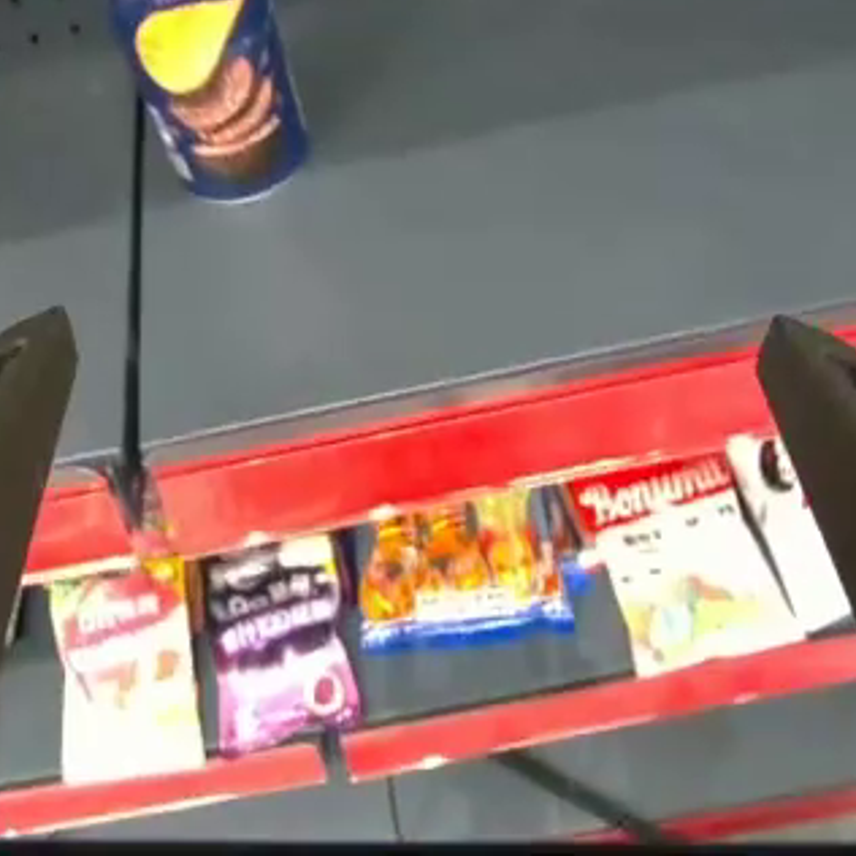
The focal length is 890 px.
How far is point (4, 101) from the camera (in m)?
0.484
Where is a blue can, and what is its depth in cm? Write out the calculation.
Location: (182, 31)
Edge pixels: (127, 49), (272, 14)
Apparent size = √((272 - 127)² + (49 - 14)²) = 149 px
Real size ≈ 5.9 cm
Distance = focal length · real size / apparent size = 890 · 5.9 / 149 = 35.2 cm
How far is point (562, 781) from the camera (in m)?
0.967
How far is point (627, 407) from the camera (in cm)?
32.0
